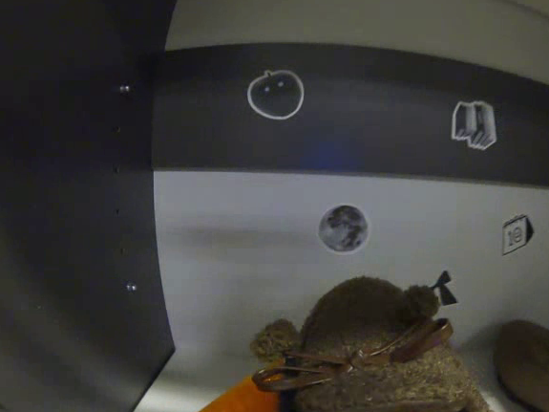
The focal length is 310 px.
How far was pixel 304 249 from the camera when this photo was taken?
24.3 cm

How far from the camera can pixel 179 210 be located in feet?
0.813

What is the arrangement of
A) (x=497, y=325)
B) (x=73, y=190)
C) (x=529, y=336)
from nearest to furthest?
(x=73, y=190) → (x=529, y=336) → (x=497, y=325)

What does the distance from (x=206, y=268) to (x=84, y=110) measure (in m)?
0.174

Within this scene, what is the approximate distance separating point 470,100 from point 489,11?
121mm

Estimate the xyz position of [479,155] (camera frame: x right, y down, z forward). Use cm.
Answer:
(16.7, -4.9, 20.6)

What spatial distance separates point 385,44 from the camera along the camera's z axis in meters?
0.200

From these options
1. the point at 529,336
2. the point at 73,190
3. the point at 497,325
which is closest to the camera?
the point at 73,190

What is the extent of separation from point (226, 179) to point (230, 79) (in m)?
0.091

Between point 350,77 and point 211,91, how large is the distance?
0.110 m

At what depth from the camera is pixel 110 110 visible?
0.172 metres

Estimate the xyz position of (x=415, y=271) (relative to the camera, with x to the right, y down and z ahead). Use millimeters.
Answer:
(120, 64, 234)

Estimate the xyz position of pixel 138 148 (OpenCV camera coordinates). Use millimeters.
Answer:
(-106, -51, 218)

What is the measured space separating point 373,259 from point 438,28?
0.770 ft

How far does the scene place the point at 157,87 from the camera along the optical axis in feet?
0.748

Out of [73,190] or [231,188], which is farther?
[231,188]

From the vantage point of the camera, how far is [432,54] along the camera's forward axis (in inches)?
7.69

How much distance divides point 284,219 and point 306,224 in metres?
0.019

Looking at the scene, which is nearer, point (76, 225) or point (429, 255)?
point (76, 225)

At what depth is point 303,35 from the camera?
208 millimetres

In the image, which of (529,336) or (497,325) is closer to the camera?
(529,336)

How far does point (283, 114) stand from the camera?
8.77 inches

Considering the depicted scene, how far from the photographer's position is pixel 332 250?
0.240 meters
